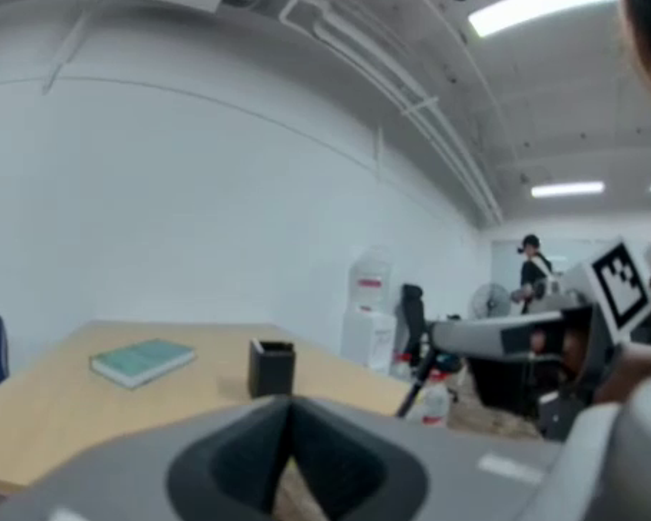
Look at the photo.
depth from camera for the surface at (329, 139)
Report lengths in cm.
167.9
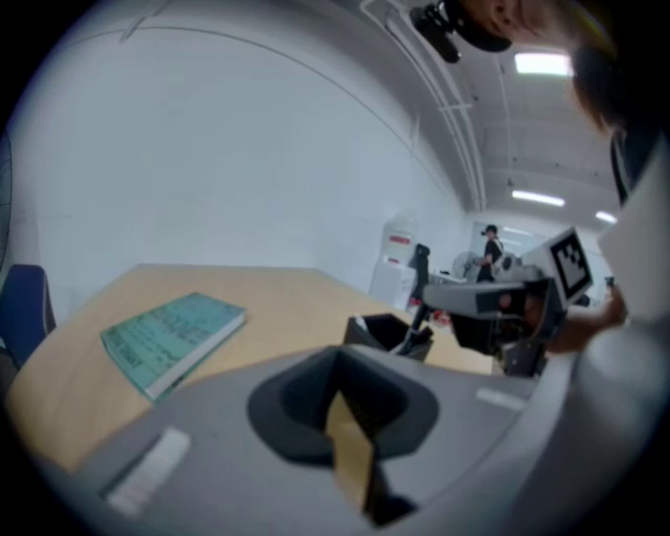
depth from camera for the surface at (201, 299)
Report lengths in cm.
30.5
